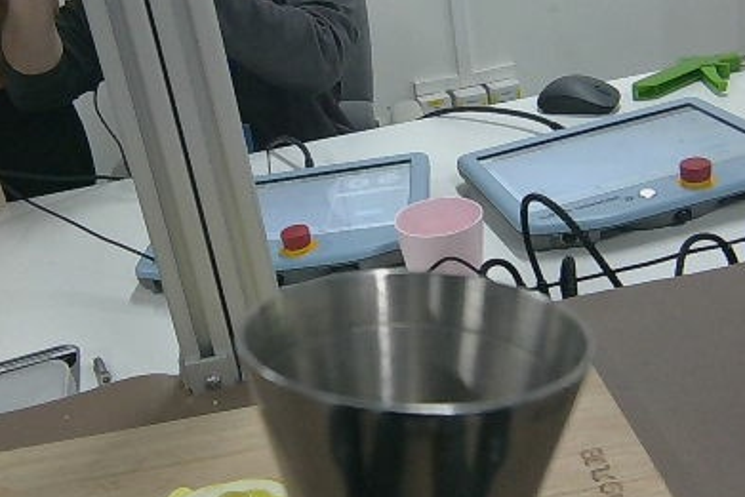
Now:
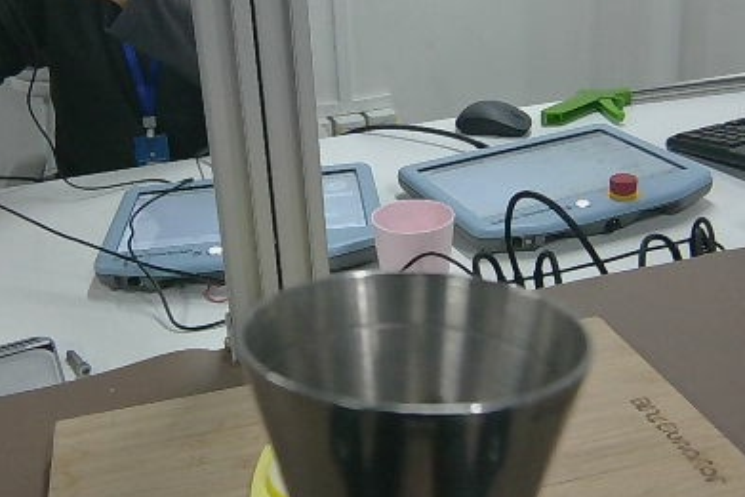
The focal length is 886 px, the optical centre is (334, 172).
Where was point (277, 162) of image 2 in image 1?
[204, 184]
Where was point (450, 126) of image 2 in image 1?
[531, 105]
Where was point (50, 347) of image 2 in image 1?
[72, 356]
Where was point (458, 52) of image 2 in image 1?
[585, 16]
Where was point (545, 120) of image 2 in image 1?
[637, 94]
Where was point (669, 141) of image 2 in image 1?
out of view
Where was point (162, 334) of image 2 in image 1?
hidden
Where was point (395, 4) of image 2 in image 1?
out of view
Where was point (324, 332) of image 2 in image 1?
moved
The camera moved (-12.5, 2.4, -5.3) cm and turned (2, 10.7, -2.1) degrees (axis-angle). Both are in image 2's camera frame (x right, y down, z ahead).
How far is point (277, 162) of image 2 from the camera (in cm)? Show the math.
Same point in image 1: (204, 184)
Lens distortion: small
Corrected for the turn = (204, 184) rotated by (-2, -10.7, 2.1) degrees = (27, 208)
Shift in x = 27 − 277 = -250 px
Pixels from centre = 27 − 334 = -307 px
Depth = (focal length × move right − pixels from centre × move ahead) / shift = (886 × (-12.5) − (-307) × (-5.3)) / (-250) = (-11075 − 1627.1) / (-250) = -12702.1 / (-250) = 50.8 cm
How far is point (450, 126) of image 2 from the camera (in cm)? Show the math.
Same point in image 1: (531, 105)
Lens distortion: small
Corrected for the turn = (531, 105) rotated by (-2, -10.7, 2.1) degrees = (364, 141)
Shift in x = 364 − 450 = -86 px
Pixels from centre = 364 − 334 = 30 px
Depth = (focal length × move right − pixels from centre × move ahead) / shift = (886 × (-12.5) − 30 × (-5.3)) / (-86) = (-11075 − (-159)) / (-86) = -10916 / (-86) = 126.9 cm
